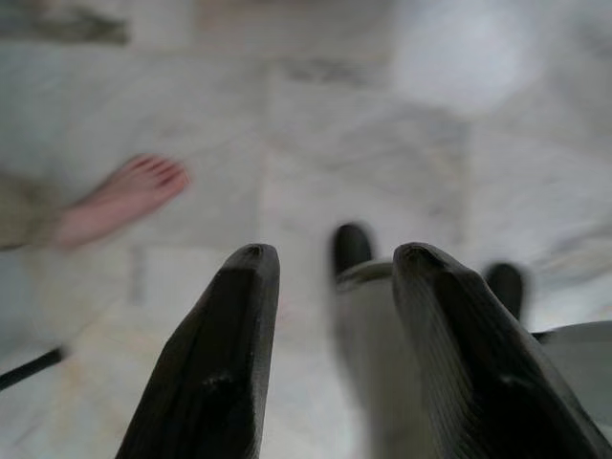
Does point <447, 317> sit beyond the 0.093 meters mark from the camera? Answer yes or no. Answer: no
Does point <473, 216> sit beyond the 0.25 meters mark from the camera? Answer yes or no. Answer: yes
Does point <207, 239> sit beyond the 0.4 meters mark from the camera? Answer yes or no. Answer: yes
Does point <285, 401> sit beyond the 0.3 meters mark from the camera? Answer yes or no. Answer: yes
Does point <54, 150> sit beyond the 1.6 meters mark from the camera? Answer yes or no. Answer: no
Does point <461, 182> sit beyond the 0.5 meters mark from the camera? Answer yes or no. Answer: yes
